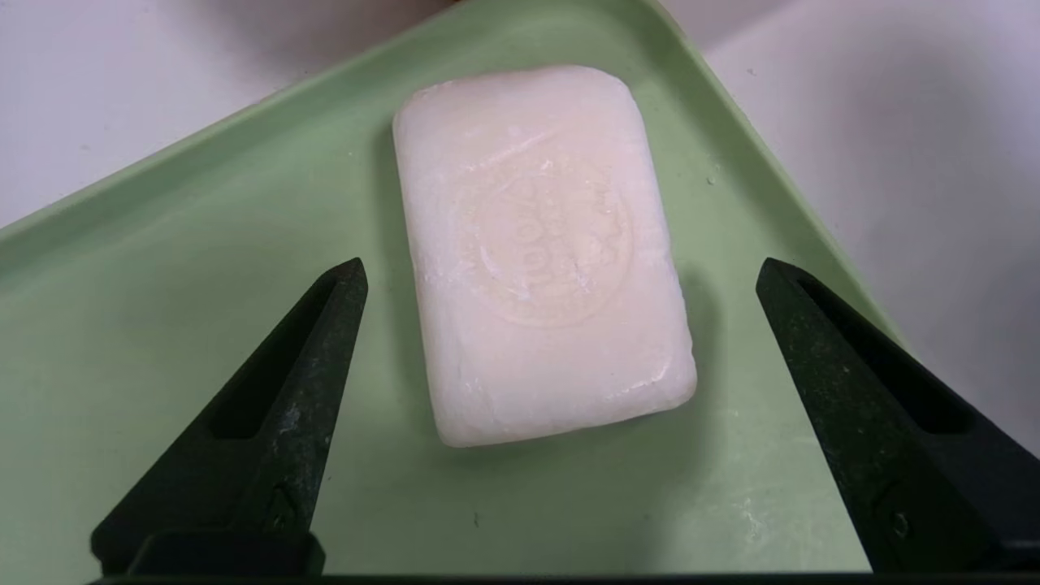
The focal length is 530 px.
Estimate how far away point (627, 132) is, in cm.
12.3
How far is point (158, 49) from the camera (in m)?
0.153
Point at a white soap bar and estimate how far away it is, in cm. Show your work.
Position in the image: (540, 252)
Edge pixels: (511, 71), (571, 430)
Apparent size = √((571 - 511)² + (430 - 71)²) = 364 px
Actual size ≈ 8.4 cm
Depth = focal length · actual size / apparent size = 530 · 8.4 / 364 = 12.2 cm
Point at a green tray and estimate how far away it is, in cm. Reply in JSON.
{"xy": [163, 325], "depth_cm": 13.6}
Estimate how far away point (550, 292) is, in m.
0.115
